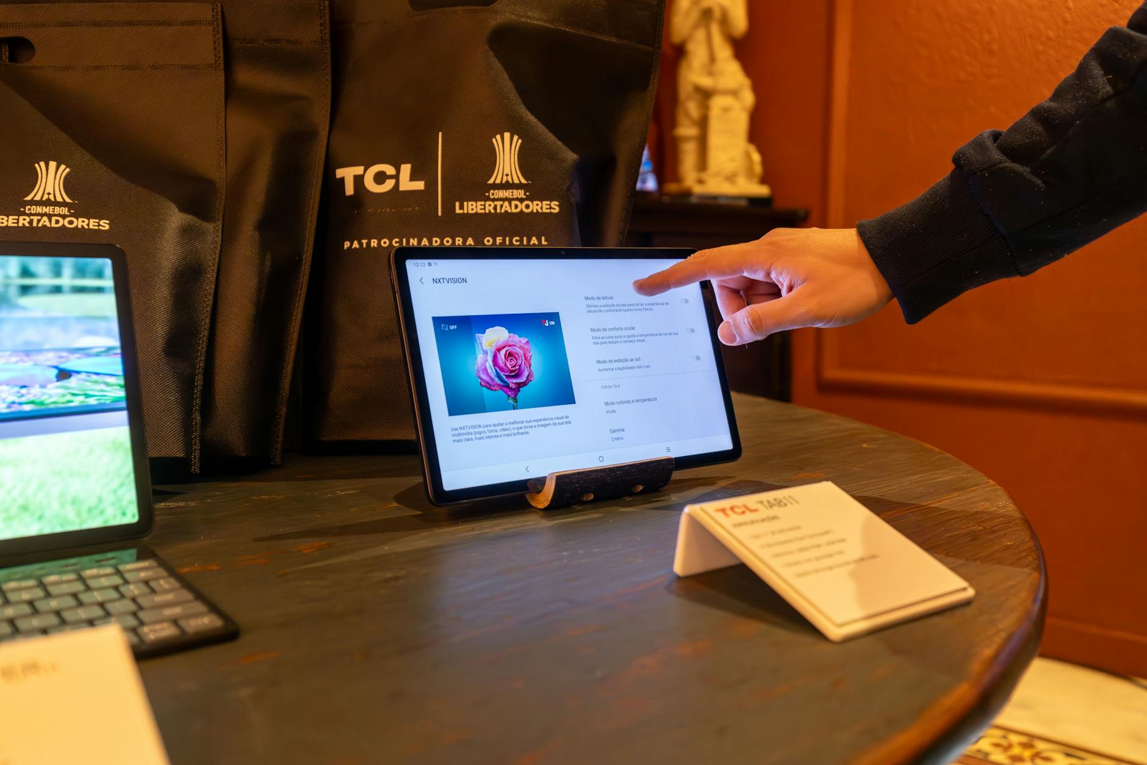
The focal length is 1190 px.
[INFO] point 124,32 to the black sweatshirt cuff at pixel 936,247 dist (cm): 65.3
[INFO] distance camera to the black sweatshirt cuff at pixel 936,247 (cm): 88.3
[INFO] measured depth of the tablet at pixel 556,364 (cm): 88.9
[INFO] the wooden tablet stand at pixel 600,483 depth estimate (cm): 86.5
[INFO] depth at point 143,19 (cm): 94.0
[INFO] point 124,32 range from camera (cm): 94.0
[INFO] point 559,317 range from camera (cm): 90.0
